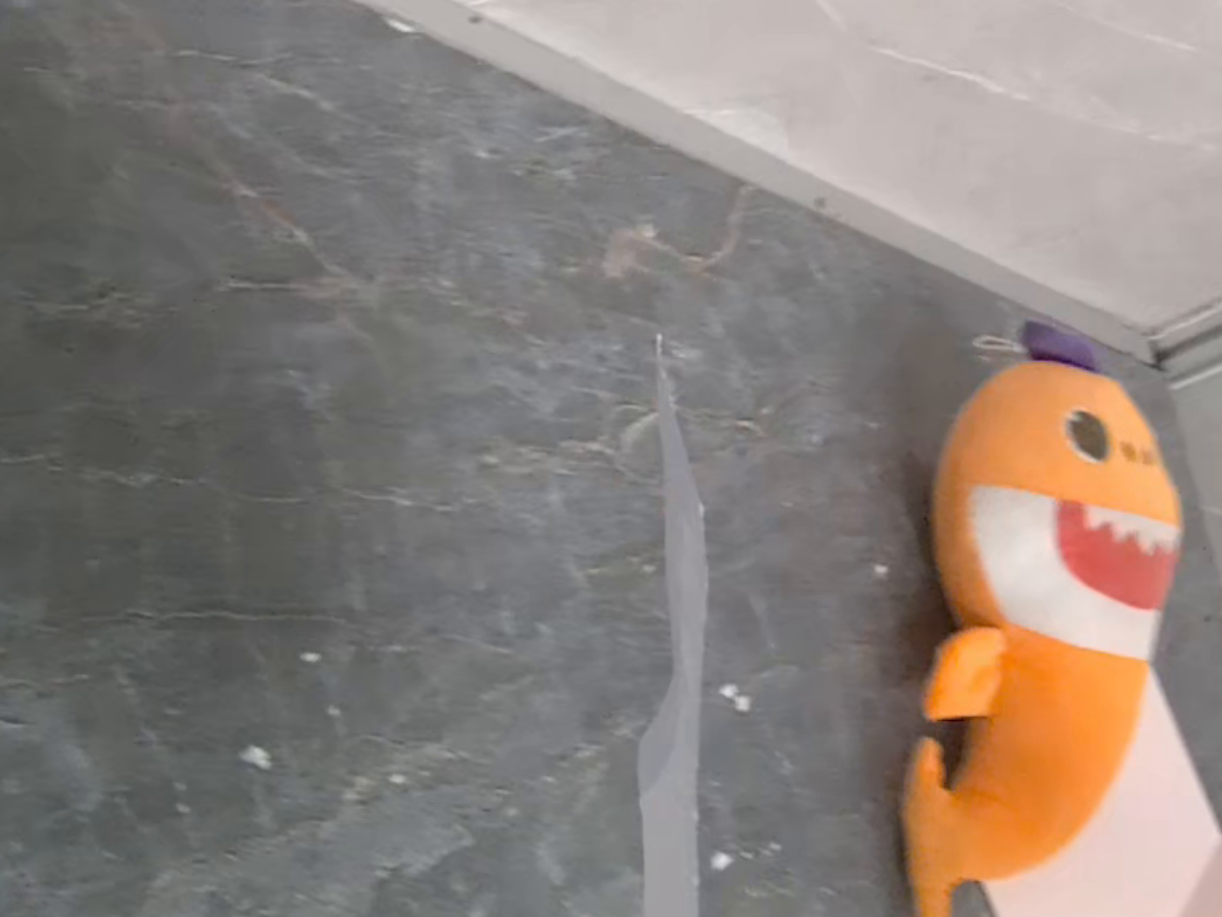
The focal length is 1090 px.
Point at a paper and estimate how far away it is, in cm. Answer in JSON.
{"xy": [1135, 916], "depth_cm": 51.9}
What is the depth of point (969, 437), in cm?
44.8
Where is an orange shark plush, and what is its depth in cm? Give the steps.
Position in the image: (1059, 518)
Edge pixels: (1022, 872), (1073, 336)
Size in pixels = sqrt((1073 - 1022)^2 + (872 - 336)^2) = 538 px
Actual size: about 21.1 cm
Depth = focal length * actual size / size in pixels = 1090 * 21.1 / 538 = 42.7 cm
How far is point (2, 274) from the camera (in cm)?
25.1
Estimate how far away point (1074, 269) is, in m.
0.69
